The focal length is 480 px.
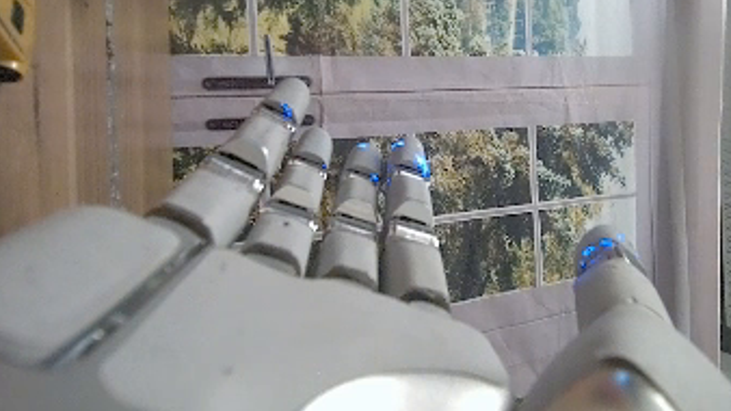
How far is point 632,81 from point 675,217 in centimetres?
20.9

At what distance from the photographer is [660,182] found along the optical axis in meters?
0.70

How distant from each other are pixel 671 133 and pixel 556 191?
0.20 meters

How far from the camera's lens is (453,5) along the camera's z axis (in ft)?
2.07

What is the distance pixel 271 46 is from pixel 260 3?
0.163ft

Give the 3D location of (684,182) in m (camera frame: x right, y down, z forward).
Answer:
(0.494, -0.032, 0.684)

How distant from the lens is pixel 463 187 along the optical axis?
66.7 cm

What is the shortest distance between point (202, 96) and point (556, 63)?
1.575ft

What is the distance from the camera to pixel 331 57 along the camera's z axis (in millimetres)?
624

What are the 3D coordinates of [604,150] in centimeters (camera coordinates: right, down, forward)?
(36.6, -7.8, 68.9)

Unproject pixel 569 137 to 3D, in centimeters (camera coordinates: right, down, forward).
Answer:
(30.7, -9.4, 67.9)

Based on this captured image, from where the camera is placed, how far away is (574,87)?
66.8 centimetres

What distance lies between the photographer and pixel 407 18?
2.056ft

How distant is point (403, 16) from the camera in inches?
24.64

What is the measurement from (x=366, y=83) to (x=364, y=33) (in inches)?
2.35

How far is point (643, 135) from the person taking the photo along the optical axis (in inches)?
27.27

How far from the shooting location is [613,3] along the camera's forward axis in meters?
0.66

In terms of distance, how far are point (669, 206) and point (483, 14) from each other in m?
0.41
